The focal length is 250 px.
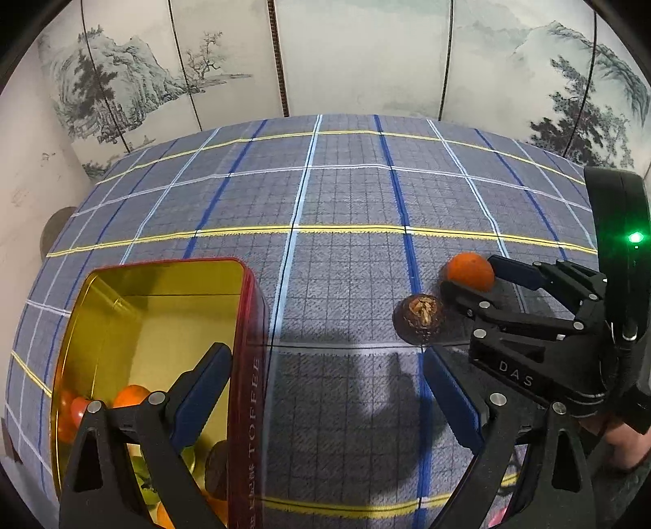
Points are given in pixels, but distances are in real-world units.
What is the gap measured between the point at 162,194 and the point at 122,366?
0.803 ft

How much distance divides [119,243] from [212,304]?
200 mm

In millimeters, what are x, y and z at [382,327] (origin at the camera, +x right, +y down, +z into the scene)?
(39, 36, 169)

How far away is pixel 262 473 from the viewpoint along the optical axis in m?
0.12

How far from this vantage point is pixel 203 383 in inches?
3.12

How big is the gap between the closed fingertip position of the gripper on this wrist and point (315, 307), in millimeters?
52

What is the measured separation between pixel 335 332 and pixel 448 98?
799 millimetres

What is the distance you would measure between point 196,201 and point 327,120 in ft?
0.87

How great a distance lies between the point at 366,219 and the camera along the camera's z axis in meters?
0.23

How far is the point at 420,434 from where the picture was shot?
0.408 ft

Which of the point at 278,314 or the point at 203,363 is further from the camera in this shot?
the point at 278,314

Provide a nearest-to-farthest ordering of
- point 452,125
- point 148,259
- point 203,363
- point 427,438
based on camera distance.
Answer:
point 203,363 → point 427,438 → point 148,259 → point 452,125

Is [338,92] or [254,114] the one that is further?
[254,114]

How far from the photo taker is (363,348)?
0.16 metres

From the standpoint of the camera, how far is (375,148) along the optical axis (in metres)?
0.31

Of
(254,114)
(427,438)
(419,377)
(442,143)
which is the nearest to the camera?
(427,438)

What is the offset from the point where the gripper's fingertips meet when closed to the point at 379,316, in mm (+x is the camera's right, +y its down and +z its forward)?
(38, -6, 43)

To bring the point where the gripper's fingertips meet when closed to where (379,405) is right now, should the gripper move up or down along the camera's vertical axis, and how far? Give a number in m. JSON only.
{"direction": "down", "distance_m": 0.046}

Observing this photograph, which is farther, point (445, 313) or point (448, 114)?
point (448, 114)

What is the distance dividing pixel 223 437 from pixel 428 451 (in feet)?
0.43

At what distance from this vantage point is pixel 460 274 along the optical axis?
0.535ft

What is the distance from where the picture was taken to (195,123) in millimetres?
834

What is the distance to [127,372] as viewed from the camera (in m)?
0.15

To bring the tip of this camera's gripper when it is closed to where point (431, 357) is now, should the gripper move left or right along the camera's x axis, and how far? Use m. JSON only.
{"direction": "right", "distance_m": 0.047}

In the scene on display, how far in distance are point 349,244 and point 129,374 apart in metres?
0.22

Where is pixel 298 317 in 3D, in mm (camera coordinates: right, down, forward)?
(-20, 30, 177)

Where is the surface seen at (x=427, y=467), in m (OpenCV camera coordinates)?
(0.062, 0.118, 0.111)
